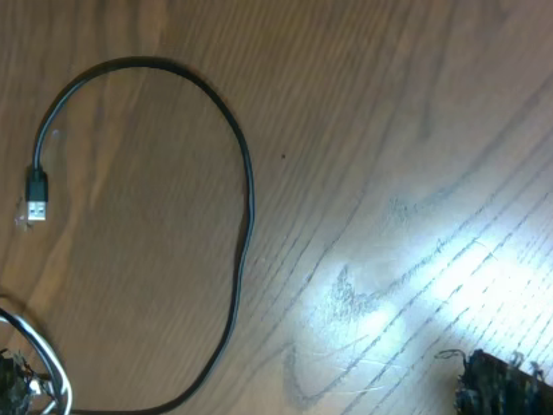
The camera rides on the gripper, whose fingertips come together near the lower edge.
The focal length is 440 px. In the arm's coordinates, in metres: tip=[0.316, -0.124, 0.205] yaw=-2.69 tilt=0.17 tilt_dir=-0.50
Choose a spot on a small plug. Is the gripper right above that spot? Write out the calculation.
Small plug: at (38, 178)
Spot straight below the gripper: (268, 202)
Error right in the picture ≈ -0.164 m
Error up in the picture ≈ 0.014 m
Picture right, in the arm's axes = (cos(yaw), sin(yaw)) = (cos(-2.69), sin(-2.69)) = (-0.900, -0.436)
Picture up, in the arm's axes = (-sin(yaw), cos(yaw)) = (0.436, -0.900)
Move = error right × picture right + error up × picture up = -0.164 × (-0.900, -0.436) + 0.014 × (0.436, -0.900) = (0.154, 0.059) m
New position = tip + move = (0.316, -0.124) + (0.154, 0.059) = (0.470, -0.065) m
Distance to move = √(0.154² + 0.059²) = 0.165 m
Lined up (within 0.02 m)? 0.165 ≥ 0.02, so no
